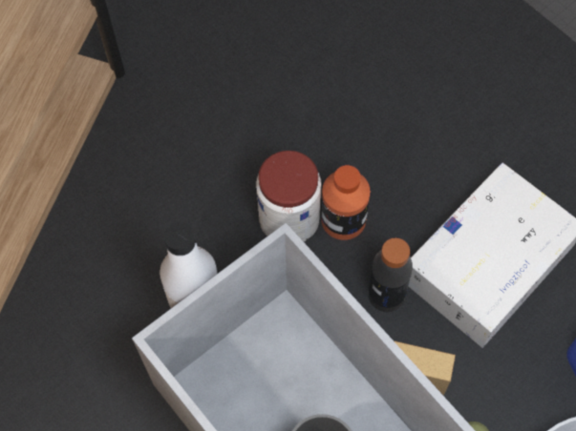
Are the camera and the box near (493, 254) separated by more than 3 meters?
No.
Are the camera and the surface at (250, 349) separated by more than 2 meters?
No.
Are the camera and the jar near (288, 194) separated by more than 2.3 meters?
No.
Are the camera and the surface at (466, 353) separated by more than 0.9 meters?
Yes.
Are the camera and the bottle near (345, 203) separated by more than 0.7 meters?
Yes.
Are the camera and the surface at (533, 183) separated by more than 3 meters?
No.
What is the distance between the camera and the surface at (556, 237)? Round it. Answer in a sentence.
The depth is 1.2 meters.
